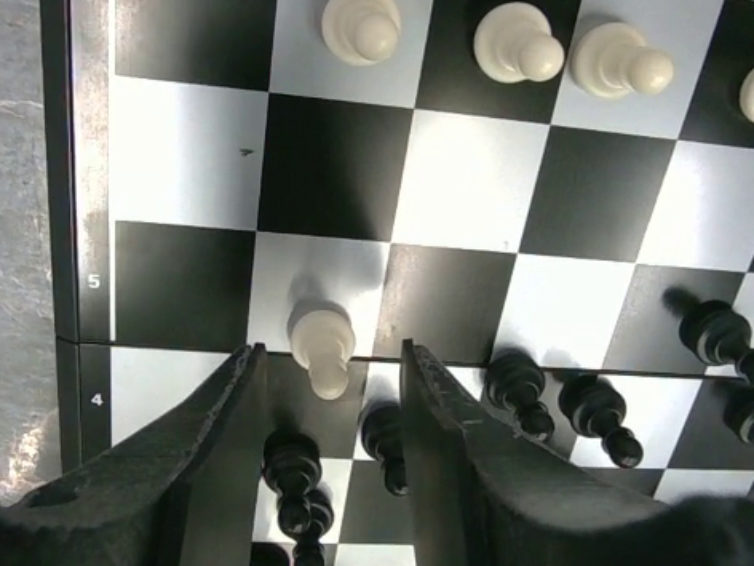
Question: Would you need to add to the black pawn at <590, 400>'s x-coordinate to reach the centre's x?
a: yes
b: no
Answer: b

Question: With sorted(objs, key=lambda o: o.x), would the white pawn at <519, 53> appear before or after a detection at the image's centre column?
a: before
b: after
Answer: b

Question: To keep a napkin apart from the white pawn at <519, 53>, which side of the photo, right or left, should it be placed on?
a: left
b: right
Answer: a

